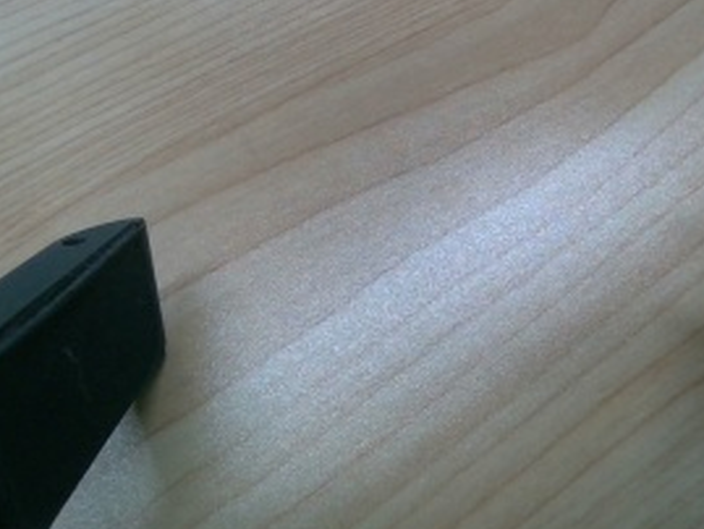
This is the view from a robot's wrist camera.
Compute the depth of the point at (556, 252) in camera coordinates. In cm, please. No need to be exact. 10cm.
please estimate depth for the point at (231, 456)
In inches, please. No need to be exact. 4in.
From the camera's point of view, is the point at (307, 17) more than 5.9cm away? Yes.
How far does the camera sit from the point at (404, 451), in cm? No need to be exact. 9cm.
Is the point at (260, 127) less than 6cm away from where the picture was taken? No.
